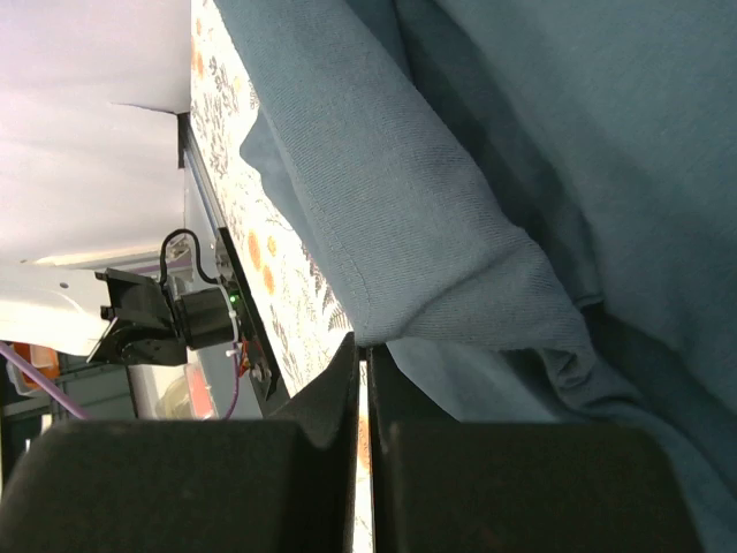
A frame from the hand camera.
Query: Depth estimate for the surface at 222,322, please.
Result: About 47.2 centimetres.
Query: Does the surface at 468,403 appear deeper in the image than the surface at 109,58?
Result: Nope.
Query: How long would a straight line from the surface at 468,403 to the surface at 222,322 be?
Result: About 36.1 centimetres.
